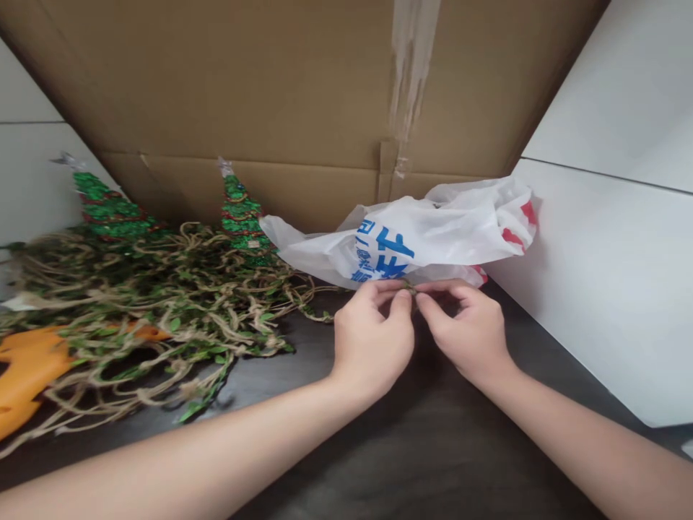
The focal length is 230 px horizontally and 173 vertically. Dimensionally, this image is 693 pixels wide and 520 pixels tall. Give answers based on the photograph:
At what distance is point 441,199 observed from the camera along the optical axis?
0.306 meters

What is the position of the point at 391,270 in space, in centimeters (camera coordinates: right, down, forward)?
(5.1, 1.7, 25.2)

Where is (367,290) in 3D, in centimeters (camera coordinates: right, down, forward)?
(2.2, 4.1, 23.2)

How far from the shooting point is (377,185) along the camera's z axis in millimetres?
369

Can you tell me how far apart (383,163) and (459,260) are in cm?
23.6

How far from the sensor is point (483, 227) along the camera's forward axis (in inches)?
7.82

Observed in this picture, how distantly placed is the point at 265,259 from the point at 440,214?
0.293m

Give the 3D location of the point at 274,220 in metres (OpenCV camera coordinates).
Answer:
(-0.095, -0.069, 0.329)

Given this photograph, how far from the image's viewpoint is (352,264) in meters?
0.266

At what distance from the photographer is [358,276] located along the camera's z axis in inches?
10.48

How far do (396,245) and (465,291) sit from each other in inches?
3.72

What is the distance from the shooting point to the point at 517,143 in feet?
0.984

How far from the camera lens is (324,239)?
0.246 metres

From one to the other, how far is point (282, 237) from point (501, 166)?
14.04 inches

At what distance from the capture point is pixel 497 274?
0.344m

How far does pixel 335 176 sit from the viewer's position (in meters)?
0.372
